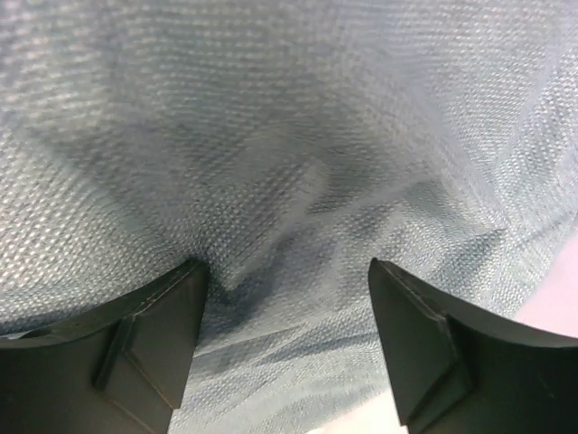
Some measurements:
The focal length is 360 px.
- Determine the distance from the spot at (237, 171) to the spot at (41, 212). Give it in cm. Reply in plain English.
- approx 5 centimeters
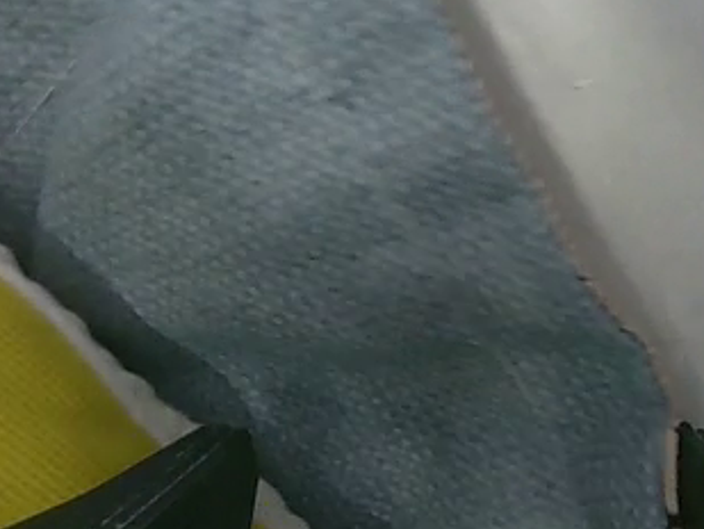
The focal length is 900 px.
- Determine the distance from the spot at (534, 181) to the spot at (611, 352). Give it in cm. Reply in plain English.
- approx 3 centimeters
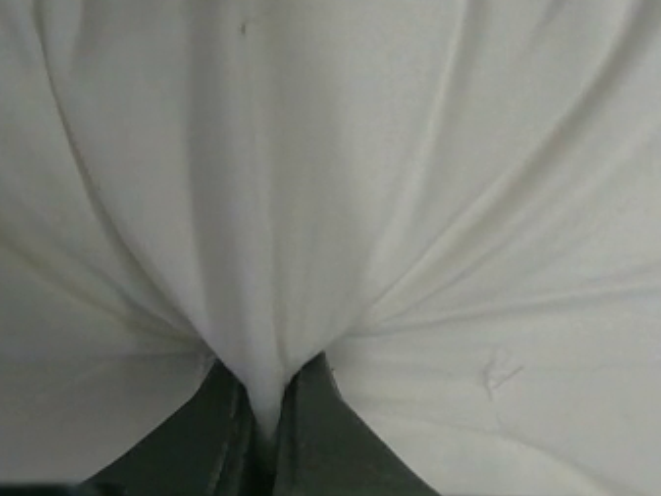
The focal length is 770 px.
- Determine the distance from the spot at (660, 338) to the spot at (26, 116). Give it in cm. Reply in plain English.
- approx 13 centimeters
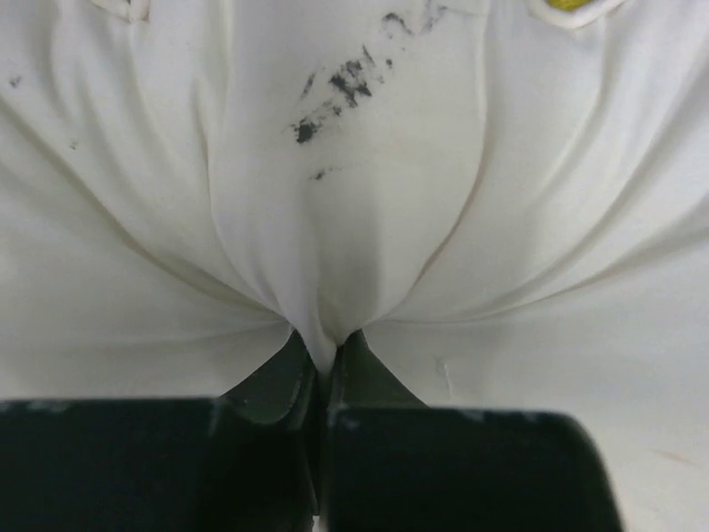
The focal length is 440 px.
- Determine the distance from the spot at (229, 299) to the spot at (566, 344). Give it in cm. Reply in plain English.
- approx 12 centimeters
